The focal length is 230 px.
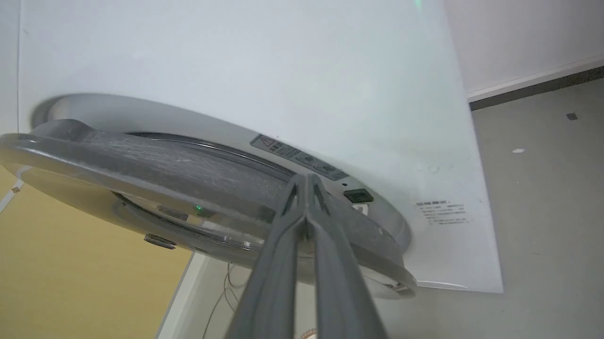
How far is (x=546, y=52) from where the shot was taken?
503mm

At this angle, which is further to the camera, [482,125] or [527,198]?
[482,125]

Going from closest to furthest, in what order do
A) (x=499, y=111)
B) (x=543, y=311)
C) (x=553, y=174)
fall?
1. (x=543, y=311)
2. (x=553, y=174)
3. (x=499, y=111)

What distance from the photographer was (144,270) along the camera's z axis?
0.978 m

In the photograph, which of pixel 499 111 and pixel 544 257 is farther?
pixel 499 111

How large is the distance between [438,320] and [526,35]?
66.4 centimetres

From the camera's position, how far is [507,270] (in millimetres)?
469

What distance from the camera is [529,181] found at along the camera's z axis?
52.2cm

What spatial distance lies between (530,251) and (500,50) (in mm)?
459

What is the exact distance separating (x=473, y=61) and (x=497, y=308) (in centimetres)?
56.4

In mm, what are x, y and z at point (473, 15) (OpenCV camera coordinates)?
(371, -321, 475)

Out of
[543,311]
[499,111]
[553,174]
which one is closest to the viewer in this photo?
[543,311]

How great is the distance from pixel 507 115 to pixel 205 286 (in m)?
1.312

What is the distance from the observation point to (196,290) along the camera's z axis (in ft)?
3.574

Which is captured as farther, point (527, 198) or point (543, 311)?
point (527, 198)

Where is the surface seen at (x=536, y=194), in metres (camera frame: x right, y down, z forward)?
(0.537, 0.066, 0.502)

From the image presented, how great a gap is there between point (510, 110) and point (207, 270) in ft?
4.372

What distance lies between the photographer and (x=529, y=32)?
0.477 meters

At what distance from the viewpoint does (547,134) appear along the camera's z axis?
543 millimetres

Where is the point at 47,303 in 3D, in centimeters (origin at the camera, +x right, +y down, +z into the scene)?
(-86.7, 47.5, 73.0)

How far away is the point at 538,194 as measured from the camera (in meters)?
0.500

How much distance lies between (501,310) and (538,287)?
0.084 meters

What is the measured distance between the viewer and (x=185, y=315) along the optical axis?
1.042 meters
